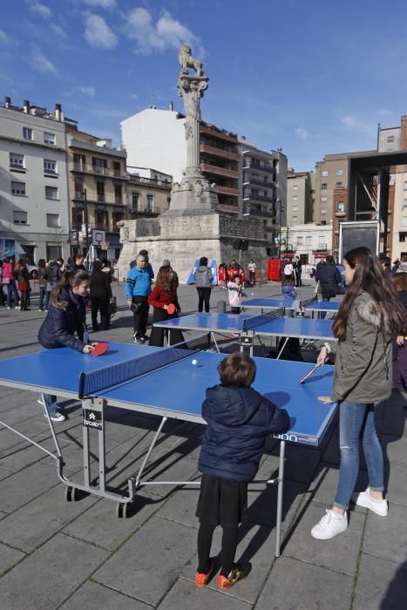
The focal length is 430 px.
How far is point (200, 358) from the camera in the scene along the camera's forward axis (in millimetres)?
4207

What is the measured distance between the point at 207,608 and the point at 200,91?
93.7ft

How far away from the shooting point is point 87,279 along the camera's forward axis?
15.8ft

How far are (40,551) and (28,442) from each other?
1.79 m

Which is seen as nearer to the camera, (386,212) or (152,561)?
(152,561)

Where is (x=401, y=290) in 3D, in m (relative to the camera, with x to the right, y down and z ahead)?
(2.52, -0.18, 5.53)

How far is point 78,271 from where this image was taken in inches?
193

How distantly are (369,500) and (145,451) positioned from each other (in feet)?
6.51

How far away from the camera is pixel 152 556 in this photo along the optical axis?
260cm

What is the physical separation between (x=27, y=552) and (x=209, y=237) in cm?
2474

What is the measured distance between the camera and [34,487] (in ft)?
11.2

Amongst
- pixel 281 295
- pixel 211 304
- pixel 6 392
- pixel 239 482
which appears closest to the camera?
pixel 239 482

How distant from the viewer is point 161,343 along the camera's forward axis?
23.1 ft

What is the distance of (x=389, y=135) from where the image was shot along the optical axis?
67.8 metres

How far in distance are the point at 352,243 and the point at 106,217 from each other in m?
42.4

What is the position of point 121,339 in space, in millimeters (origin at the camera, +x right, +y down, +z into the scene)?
(-1798, 756, 9508)

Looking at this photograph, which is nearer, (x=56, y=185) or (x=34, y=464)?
(x=34, y=464)

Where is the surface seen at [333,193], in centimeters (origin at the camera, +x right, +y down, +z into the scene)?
(2209, -1905, 7369)

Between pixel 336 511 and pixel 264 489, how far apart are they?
716mm

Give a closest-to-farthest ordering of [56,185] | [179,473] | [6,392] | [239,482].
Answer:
[239,482] → [179,473] → [6,392] → [56,185]

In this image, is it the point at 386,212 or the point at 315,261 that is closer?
the point at 386,212

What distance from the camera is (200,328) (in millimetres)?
6133

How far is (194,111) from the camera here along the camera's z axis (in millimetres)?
26719
